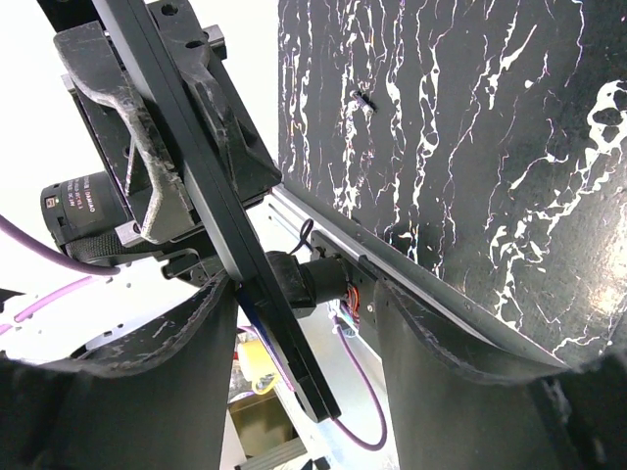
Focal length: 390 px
How much more distant than the point at 296,348 is the point at 8,274?
Answer: 50.5 cm
Distance of the point at 167,256 from the lens?
Answer: 28.6 cm
Compare the depth of the point at 181,267 and the point at 246,37; which is closer to the camera?
Answer: The point at 181,267
Straight-line distance, the point at 167,256 to the point at 8,274?
Answer: 52.3 cm
I'm checking: the point at 211,302 further than 20 cm from the camera? (Y/N)
Answer: N
Tell me how far into the scene the point at 348,211 sits, measured from the camera.
Answer: 54.5 cm
